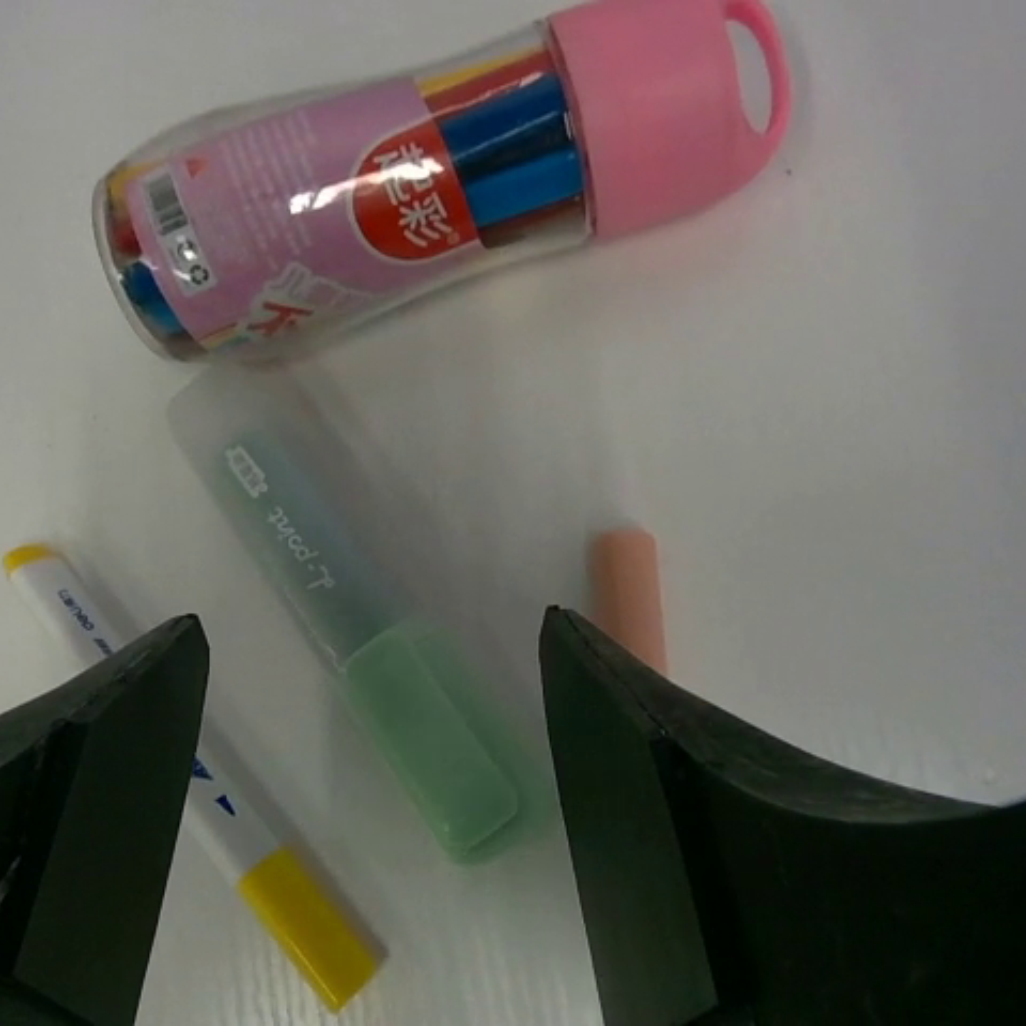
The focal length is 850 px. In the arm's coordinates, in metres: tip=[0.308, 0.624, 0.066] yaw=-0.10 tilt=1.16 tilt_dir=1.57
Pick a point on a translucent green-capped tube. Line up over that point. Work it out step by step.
Translucent green-capped tube: pixel (345, 642)
Where the gripper would land: (395, 640)
Gap right in the image ≈ -0.010 m
Gap up in the image ≈ -0.001 m
Image right, in the arm's axes = (cos(yaw), sin(yaw)) = (cos(-0.10), sin(-0.10)) = (0.995, -0.100)
Image up, in the arm's axes = (-sin(yaw), cos(yaw)) = (0.100, 0.995)
Move = gap right · image right + gap up · image up = -0.010 · (0.995, -0.100) + (-0.001) · (0.100, 0.995) = (-0.010, 0.000) m
Goal = tip + move = (0.308, 0.624) + (-0.010, 0.000) = (0.298, 0.624) m
Distance to move = √((-0.010)² + 0.000²) = 0.010 m
Already lined up (within 0.02 m)? 0.010 < 0.02, so yes
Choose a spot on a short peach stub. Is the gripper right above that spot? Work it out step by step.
Short peach stub: pixel (629, 595)
Where the gripper would land: (395, 640)
Gap right in the image ≈ 0.045 m
Gap up in the image ≈ 0.006 m
Image right, in the arm's axes = (cos(yaw), sin(yaw)) = (cos(-0.10), sin(-0.10)) = (0.995, -0.100)
Image up, in the arm's axes = (-sin(yaw), cos(yaw)) = (0.100, 0.995)
Move = gap right · image right + gap up · image up = 0.045 · (0.995, -0.100) + 0.006 · (0.100, 0.995) = (0.045, 0.001) m
Goal = tip + move = (0.308, 0.624) + (0.045, 0.001) = (0.353, 0.625) m
Distance to move = √(0.045² + 0.001²) = 0.045 m
Lined up (within 0.02 m)? 0.045 ≥ 0.02, so no
